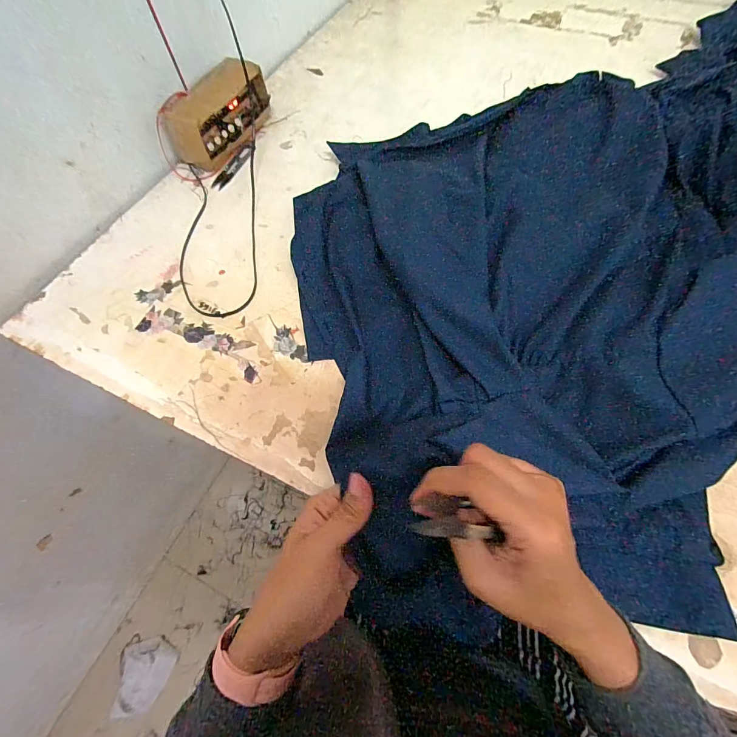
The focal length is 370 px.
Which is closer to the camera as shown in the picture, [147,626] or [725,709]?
[725,709]

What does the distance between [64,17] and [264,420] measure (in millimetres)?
521

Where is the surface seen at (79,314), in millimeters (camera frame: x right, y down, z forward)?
(-380, -71, 481)

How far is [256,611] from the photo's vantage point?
0.247 m

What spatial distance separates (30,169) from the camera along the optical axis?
45.4cm

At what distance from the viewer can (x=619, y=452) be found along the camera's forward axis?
356 millimetres

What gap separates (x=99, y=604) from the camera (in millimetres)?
871

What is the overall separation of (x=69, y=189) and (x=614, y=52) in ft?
3.177

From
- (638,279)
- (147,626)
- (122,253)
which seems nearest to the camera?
(638,279)

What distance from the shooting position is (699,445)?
13.45 inches

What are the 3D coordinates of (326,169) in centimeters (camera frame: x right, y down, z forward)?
(-6.9, -32.6, 59.9)

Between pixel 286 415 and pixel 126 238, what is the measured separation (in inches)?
15.10

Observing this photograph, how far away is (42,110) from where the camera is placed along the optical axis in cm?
44.2

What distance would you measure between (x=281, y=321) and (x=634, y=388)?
402 mm

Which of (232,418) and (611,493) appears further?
(232,418)

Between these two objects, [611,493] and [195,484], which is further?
[195,484]

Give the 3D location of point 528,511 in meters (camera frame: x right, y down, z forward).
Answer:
(0.084, 0.075, 0.193)

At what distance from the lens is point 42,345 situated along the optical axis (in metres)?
0.464

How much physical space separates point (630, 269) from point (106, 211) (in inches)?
27.98

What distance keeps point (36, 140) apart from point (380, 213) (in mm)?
431

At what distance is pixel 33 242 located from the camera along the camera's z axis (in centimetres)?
49.1

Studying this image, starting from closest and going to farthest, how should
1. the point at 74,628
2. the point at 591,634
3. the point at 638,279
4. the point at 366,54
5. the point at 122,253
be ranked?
the point at 591,634 → the point at 638,279 → the point at 122,253 → the point at 366,54 → the point at 74,628

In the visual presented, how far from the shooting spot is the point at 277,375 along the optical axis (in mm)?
437
